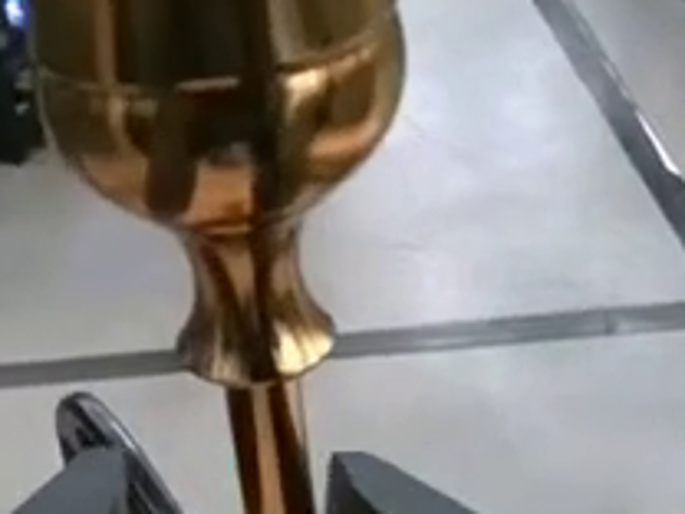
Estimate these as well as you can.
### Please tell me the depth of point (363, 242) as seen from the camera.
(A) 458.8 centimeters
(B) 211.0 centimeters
B

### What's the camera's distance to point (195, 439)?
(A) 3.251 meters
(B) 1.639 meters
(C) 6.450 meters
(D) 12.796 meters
B

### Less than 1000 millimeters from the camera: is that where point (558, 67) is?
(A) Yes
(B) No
B

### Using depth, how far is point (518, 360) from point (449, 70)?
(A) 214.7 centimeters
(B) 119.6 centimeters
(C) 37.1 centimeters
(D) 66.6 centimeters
B

